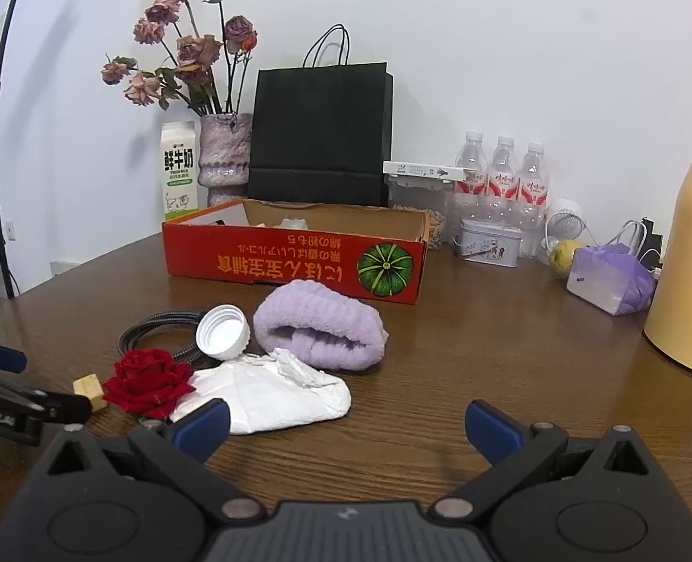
### Of the point at column 162, row 333 and the point at column 571, row 169, which sits deeper in the scene?
point at column 571, row 169

### Is the point at column 506, row 177 at less than 90 centimeters from the camera? (yes/no)
yes

### Could you check which is nearer to the camera, the point at column 252, row 326 or the point at column 223, row 408?
point at column 223, row 408

### What depth does the camera see the point at column 419, row 66 at, in cm?
62.2

